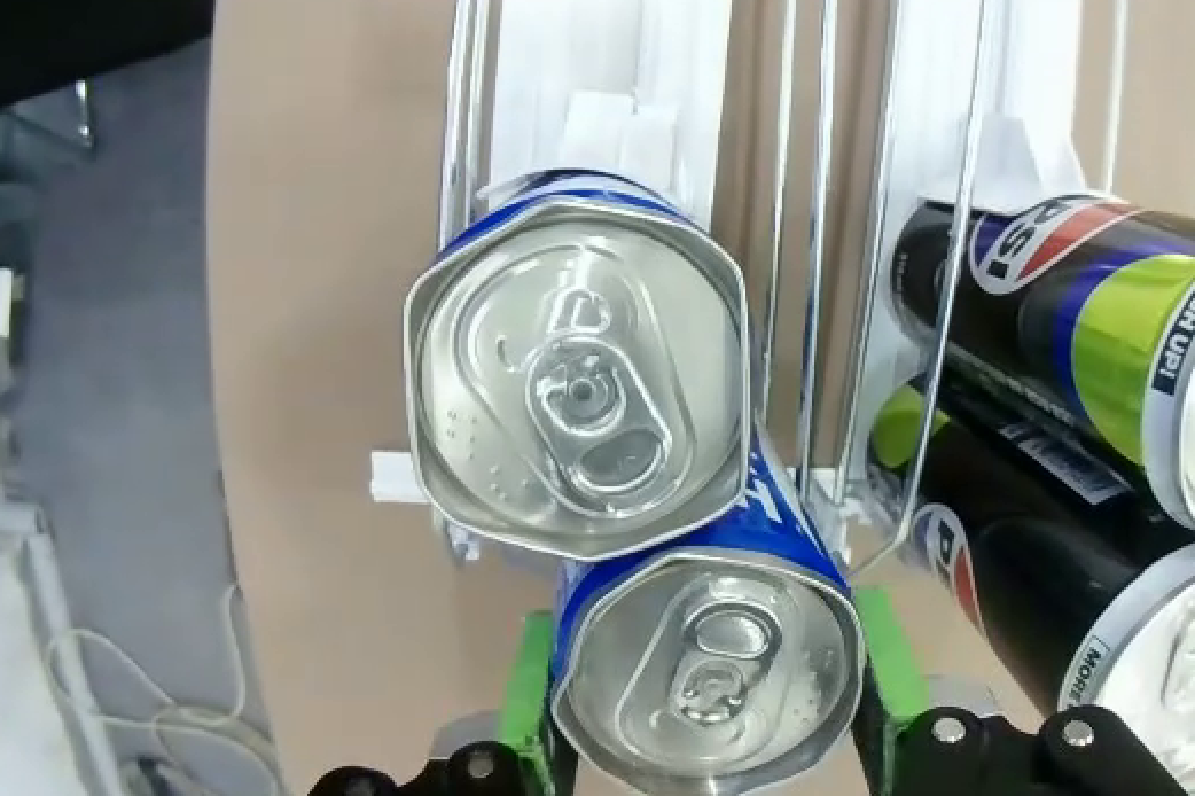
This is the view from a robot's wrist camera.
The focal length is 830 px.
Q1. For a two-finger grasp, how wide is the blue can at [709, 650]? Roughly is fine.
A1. My estimate is 5 centimetres.

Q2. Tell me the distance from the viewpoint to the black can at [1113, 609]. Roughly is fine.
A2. 14 centimetres or so.

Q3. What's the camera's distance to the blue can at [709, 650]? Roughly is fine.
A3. Close to 12 centimetres.

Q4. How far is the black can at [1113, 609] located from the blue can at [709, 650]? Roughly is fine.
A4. About 8 centimetres apart.

